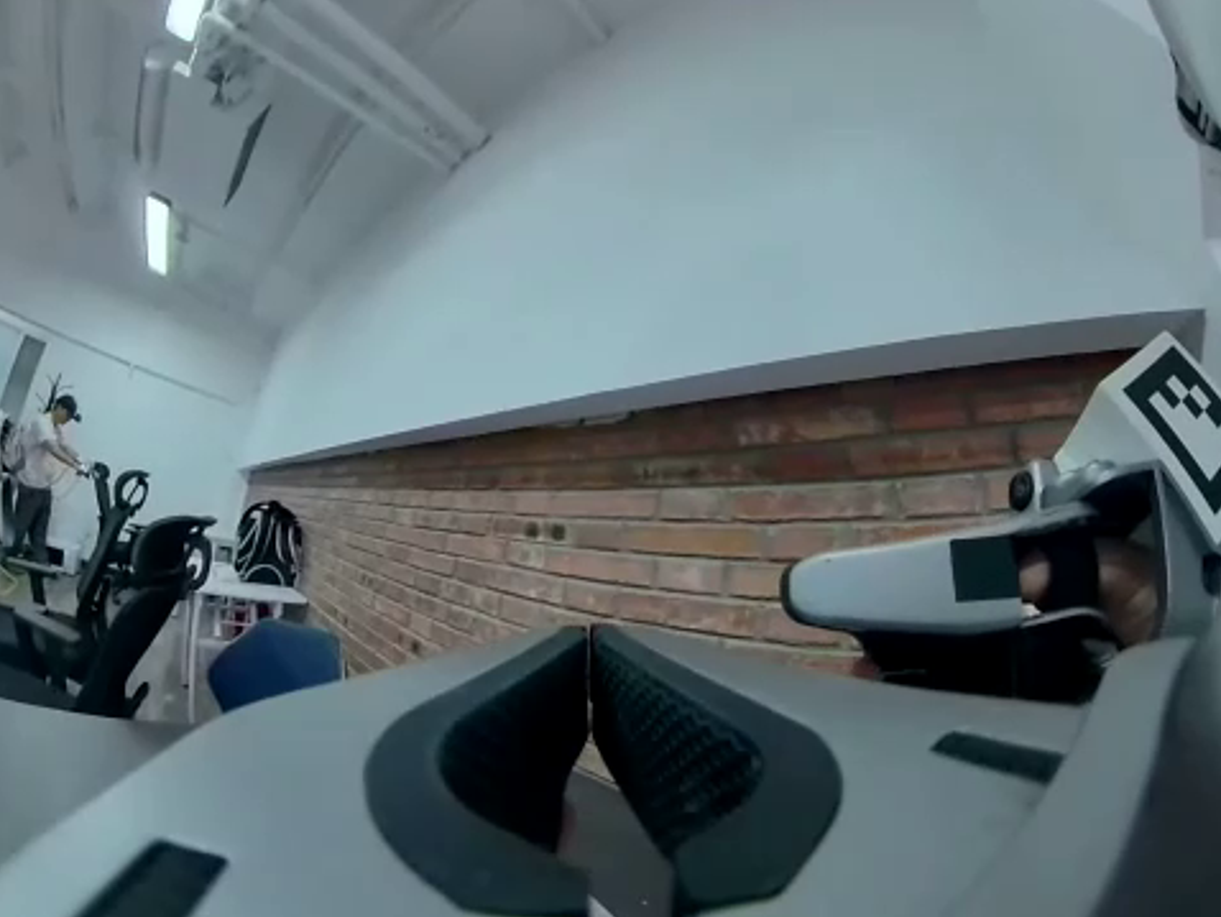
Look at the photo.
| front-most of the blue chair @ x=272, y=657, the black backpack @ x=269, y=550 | blue chair |
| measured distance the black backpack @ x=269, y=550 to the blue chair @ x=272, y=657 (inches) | 39 |
